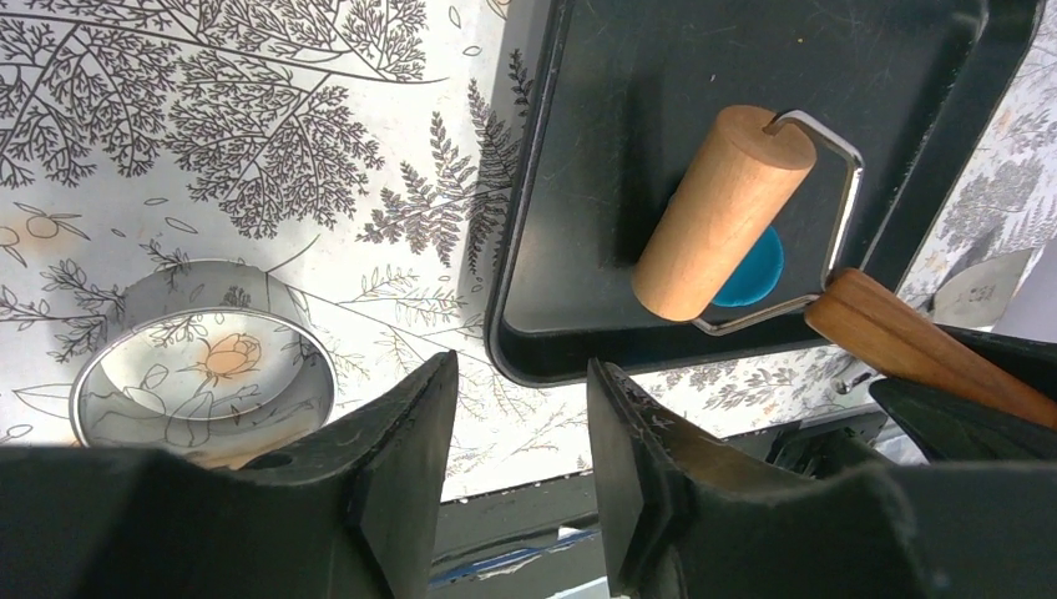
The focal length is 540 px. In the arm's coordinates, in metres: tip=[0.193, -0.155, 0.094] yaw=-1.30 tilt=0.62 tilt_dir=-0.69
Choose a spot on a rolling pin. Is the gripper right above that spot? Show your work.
Rolling pin: at (750, 167)
Spot straight below the gripper: (416, 256)
Error right in the image ≈ 0.107 m
Error up in the image ≈ 0.037 m
Image right, in the arm's axes = (cos(yaw), sin(yaw)) = (cos(-1.30), sin(-1.30)) = (0.267, -0.964)
Image up, in the arm's axes = (-sin(yaw), cos(yaw)) = (0.964, 0.267)
Move = error right × image right + error up × image up = 0.107 × (0.267, -0.964) + 0.037 × (0.964, 0.267) = (0.064, -0.093) m
Goal = tip + move = (0.193, -0.155) + (0.064, -0.093) = (0.257, -0.248) m
Length of the move = √(0.064² + (-0.093)²) = 0.113 m
Lined up (within 0.02 m)? 0.113 ≥ 0.02, so no
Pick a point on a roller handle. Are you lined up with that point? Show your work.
Roller handle: at (860, 317)
Spot straight below the gripper: (416, 256)
Error right in the image ≈ 0.135 m
Error up in the image ≈ -0.015 m
Image right, in the arm's axes = (cos(yaw), sin(yaw)) = (cos(-1.30), sin(-1.30)) = (0.267, -0.964)
Image up, in the arm's axes = (-sin(yaw), cos(yaw)) = (0.964, 0.267)
Move = error right × image right + error up × image up = 0.135 × (0.267, -0.964) + (-0.015) × (0.964, 0.267) = (0.022, -0.134) m
Goal = tip + move = (0.193, -0.155) + (0.022, -0.134) = (0.215, -0.289) m
Length of the move = √(0.022² + (-0.134)²) = 0.136 m
Lined up (within 0.02 m)? 0.136 ≥ 0.02, so no
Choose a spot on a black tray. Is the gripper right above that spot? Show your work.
Black tray: at (896, 68)
Spot straight below the gripper: (416, 256)
Error right in the image ≈ 0.298 m
Error up in the image ≈ 0.054 m
Image right, in the arm's axes = (cos(yaw), sin(yaw)) = (cos(-1.30), sin(-1.30)) = (0.267, -0.964)
Image up, in the arm's axes = (-sin(yaw), cos(yaw)) = (0.964, 0.267)
Move = error right × image right + error up × image up = 0.298 × (0.267, -0.964) + 0.054 × (0.964, 0.267) = (0.132, -0.273) m
Goal = tip + move = (0.193, -0.155) + (0.132, -0.273) = (0.325, -0.428) m
Length of the move = √(0.132² + (-0.273)²) = 0.303 m
Lined up (within 0.02 m)? 0.303 ≥ 0.02, so no
